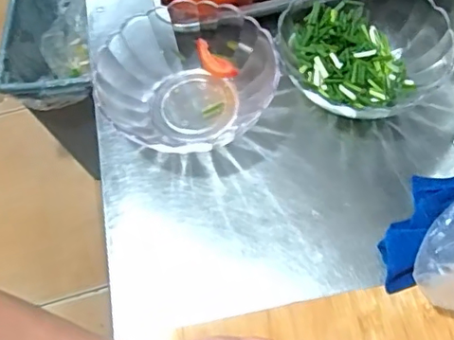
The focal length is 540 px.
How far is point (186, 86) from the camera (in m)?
0.573
